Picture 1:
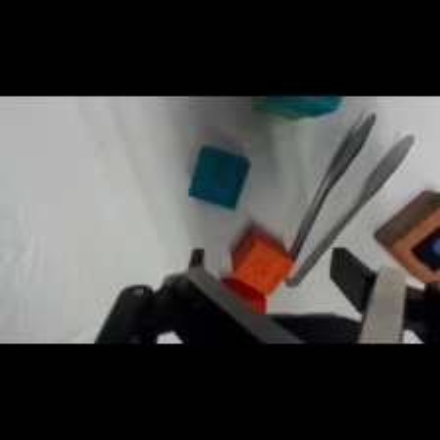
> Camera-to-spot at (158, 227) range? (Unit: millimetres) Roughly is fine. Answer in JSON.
{"result_mm": 327}
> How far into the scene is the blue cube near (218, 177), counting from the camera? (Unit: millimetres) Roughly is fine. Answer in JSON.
{"result_mm": 258}
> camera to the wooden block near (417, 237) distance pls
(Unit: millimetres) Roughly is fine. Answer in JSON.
{"result_mm": 282}
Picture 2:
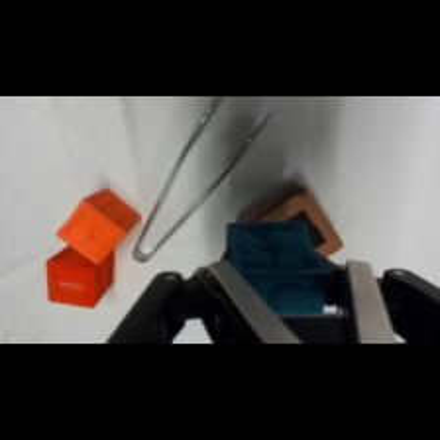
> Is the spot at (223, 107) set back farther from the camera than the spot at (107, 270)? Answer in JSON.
{"result": false}
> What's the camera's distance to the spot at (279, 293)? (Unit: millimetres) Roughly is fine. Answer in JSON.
{"result_mm": 120}
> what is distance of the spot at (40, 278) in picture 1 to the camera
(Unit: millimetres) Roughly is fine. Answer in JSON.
{"result_mm": 354}
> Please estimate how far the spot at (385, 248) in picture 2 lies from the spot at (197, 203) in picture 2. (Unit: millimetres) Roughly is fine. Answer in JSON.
{"result_mm": 245}
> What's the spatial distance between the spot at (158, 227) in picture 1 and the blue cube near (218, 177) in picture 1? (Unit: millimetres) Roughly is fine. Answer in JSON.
{"result_mm": 122}
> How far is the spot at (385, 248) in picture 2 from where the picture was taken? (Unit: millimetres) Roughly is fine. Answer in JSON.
{"result_mm": 302}
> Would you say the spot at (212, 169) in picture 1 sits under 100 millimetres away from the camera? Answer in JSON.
{"result": false}
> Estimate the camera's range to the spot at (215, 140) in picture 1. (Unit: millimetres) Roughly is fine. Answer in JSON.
{"result_mm": 293}
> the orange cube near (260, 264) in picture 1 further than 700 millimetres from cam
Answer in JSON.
{"result": false}
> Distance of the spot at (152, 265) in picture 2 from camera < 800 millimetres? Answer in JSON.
{"result": true}
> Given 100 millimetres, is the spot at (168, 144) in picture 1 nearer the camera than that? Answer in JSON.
{"result": false}
